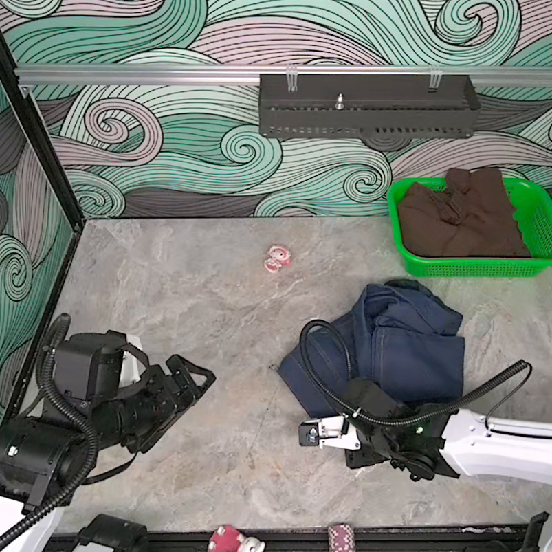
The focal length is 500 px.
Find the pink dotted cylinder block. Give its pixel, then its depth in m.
(342, 547), 0.743 m
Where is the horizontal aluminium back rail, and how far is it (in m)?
(489, 75), 0.992 m
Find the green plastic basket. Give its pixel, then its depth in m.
(547, 238), 1.135 m
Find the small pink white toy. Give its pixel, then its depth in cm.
(278, 256), 113.3 cm
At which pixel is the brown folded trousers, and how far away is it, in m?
(475, 214), 1.161 m
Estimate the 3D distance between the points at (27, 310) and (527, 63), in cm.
114.8
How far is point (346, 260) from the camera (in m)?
1.18
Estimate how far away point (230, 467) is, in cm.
85.9
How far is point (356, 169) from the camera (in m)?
1.19
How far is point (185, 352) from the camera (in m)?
1.00
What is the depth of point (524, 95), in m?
1.04
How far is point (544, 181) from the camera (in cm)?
121.5
